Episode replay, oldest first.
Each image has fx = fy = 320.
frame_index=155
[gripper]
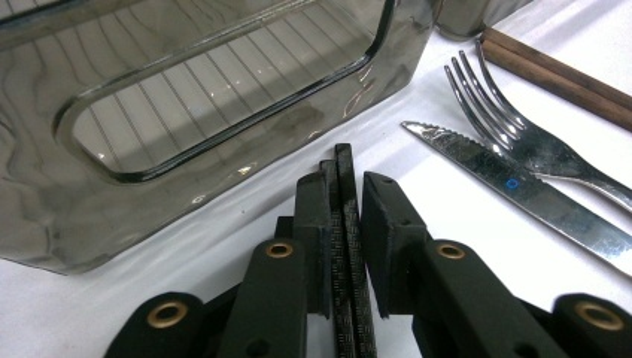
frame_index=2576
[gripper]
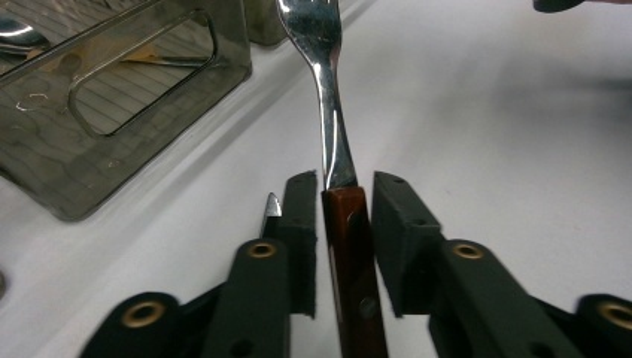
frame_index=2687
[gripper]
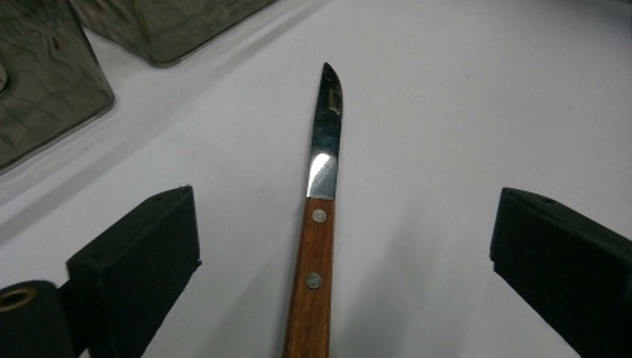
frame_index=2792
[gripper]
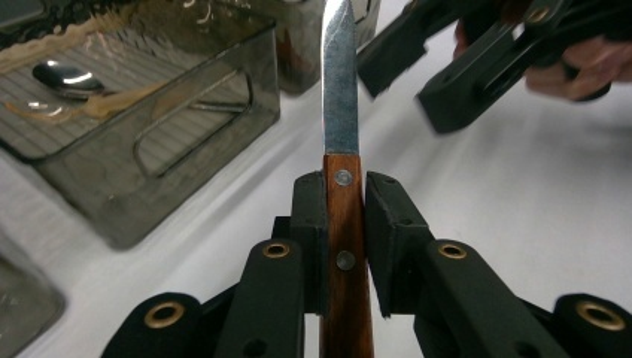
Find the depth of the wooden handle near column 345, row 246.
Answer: approx. 9.0 cm
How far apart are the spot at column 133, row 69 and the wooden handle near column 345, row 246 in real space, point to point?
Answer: approx. 29.9 cm
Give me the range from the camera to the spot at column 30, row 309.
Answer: approx. 14.4 cm
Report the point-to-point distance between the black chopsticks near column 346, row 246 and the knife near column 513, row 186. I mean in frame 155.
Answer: approx. 7.2 cm
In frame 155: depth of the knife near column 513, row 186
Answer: approx. 11.9 cm
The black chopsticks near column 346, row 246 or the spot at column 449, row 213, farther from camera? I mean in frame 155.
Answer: the spot at column 449, row 213
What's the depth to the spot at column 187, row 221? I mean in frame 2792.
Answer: approx. 19.7 cm
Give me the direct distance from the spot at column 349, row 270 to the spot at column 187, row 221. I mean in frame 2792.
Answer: approx. 14.0 cm
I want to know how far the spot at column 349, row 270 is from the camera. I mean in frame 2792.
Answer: approx. 8.7 cm
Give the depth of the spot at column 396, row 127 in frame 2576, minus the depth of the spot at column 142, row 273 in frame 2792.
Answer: 3.5 cm
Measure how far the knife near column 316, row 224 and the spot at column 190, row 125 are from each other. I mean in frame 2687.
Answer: approx. 8.7 cm
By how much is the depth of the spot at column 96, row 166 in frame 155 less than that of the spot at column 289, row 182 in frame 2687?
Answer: 8.5 cm
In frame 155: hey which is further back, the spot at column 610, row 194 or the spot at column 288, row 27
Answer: the spot at column 288, row 27
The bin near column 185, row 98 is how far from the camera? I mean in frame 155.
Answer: approx. 13.2 cm
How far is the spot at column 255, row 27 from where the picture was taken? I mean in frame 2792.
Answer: approx. 22.2 cm
